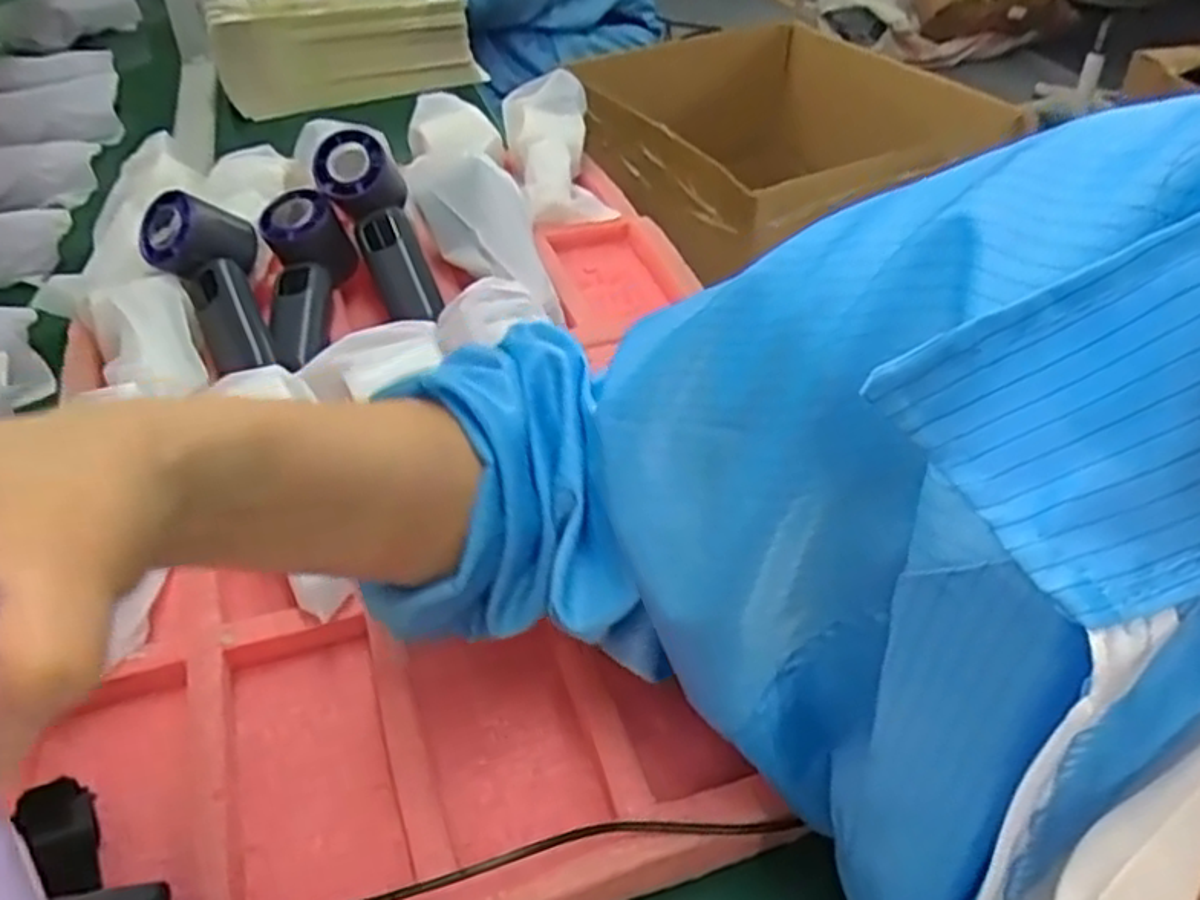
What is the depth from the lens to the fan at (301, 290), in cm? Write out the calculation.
Edge pixels: (291, 190), (308, 362)
Real size parallel to the image plane ~ 12.3 cm
Size in pixels = sqrt((308 - 291)**2 + (362 - 190)**2) = 173 px
Focal length ~ 910 px
Distance = focal length * real size / size in pixels = 910 * 12.3 / 173 = 64.7 cm
